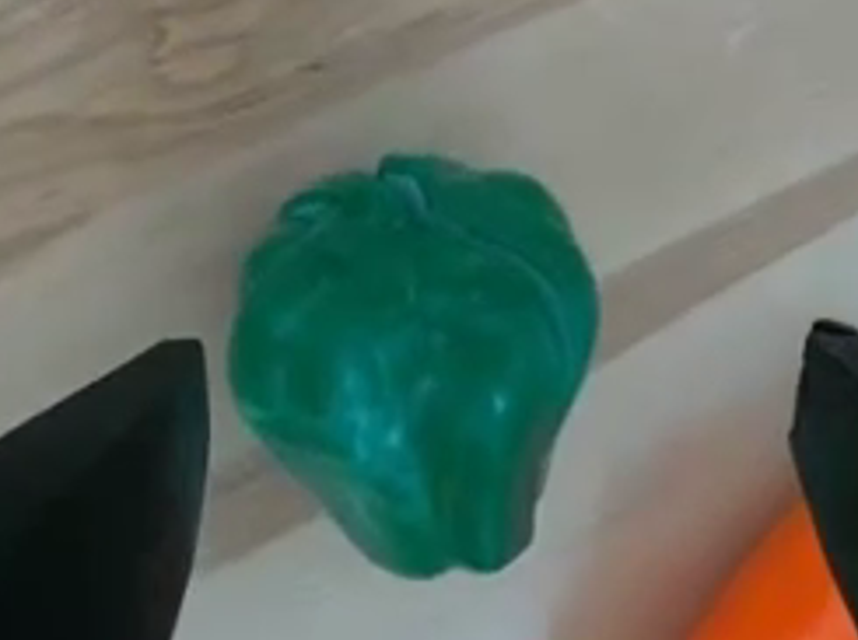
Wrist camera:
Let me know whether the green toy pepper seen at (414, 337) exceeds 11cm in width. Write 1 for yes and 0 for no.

0

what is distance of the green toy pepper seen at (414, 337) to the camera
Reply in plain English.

Around 13.5cm.

